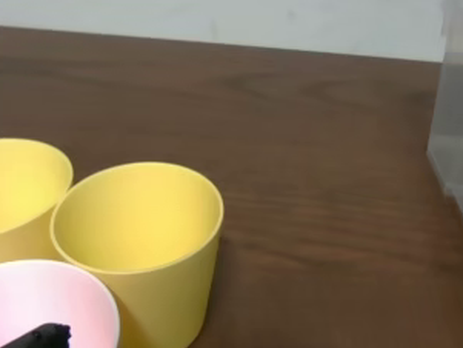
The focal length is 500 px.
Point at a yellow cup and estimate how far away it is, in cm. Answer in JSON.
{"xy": [139, 216], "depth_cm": 27.4}
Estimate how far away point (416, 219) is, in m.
0.380
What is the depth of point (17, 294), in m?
0.205
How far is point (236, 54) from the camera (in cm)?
57.8
